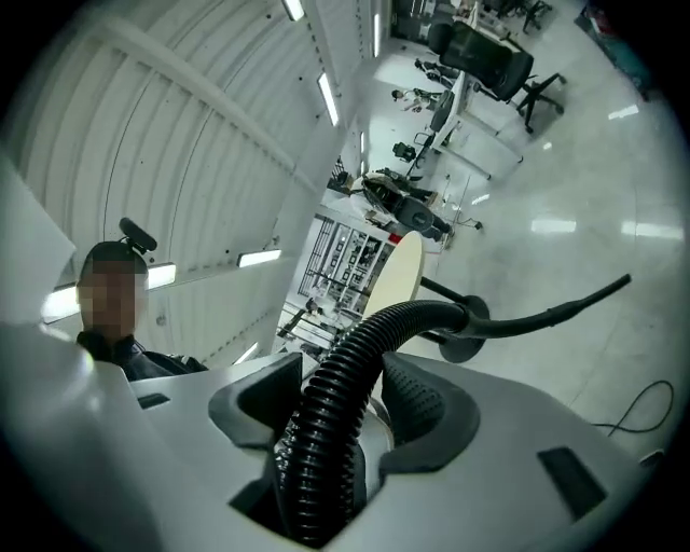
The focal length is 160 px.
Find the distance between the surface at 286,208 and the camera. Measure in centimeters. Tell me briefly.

341 cm from the camera.

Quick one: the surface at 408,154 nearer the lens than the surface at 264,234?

no

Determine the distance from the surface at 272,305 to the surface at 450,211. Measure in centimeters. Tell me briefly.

It comes to 507 cm.

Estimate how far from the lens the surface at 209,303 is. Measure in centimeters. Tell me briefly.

Estimated at 229 cm.

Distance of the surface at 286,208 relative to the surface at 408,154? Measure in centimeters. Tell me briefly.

Close to 450 cm.

